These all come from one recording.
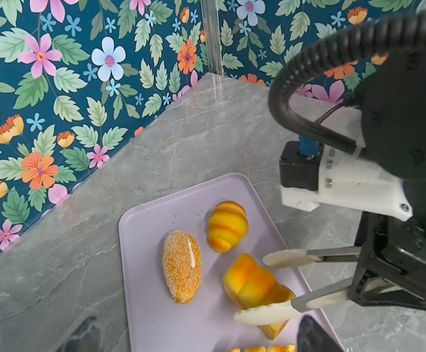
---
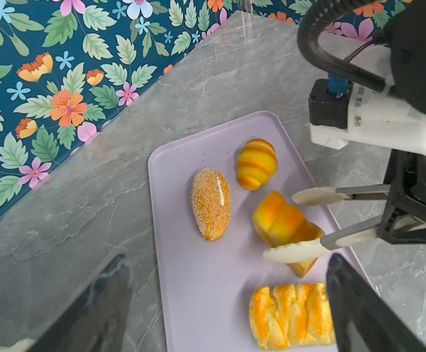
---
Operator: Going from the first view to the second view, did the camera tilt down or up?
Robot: down
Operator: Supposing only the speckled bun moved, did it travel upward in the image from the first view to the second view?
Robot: yes
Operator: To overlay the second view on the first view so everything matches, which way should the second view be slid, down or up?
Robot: down
